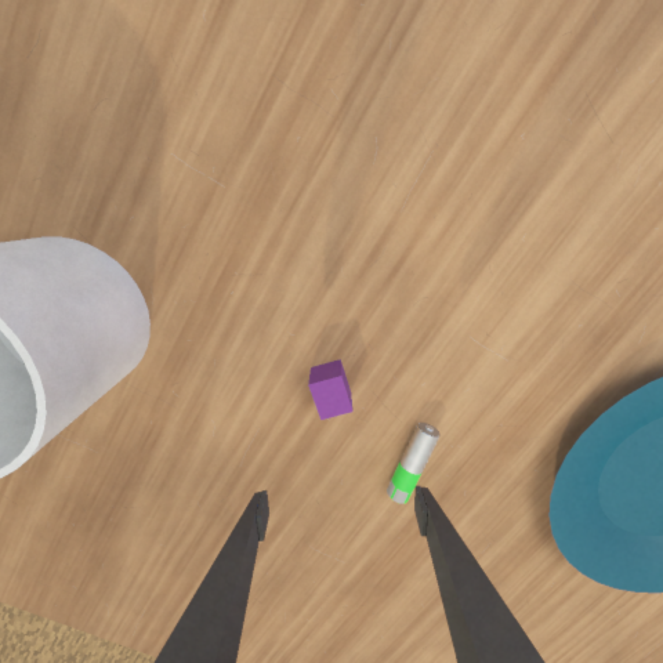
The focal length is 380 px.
Measure how far point <426, 189> is from the gripper's fingertips. Measure in inches.
Answer:
5.8
The battery sits on which side of the fingers, left or right?
Answer:
right
In the end effector's frame, what displacement reaches the block in inches? Positive means left and up and forward.
Answer:
0.2, 1.0, 1.9
Are the gripper fingertips closer than 6 in to point <46, 477>?
Answer:
no
What translation, sideways and vertical only, points the jaws at point <457, 234> in inches? Count left and up as positive.
Answer:
-2.4, 4.0
Tell me whether the jaws would still fall short of the battery once pushed 3 in along their axis.
Answer:
no
